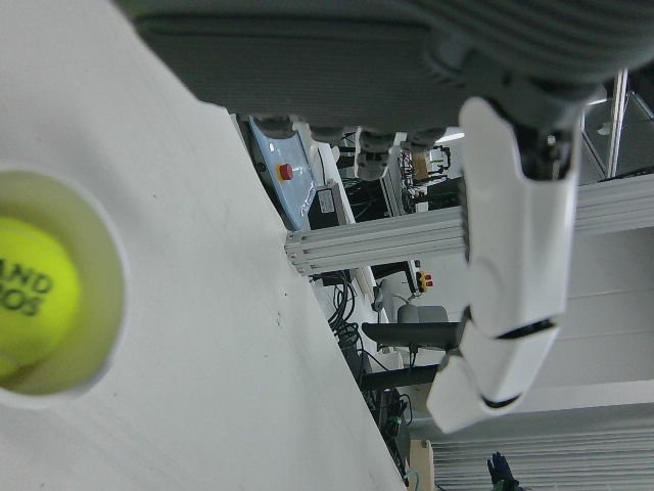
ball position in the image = (36, 297)
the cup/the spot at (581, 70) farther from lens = the cup
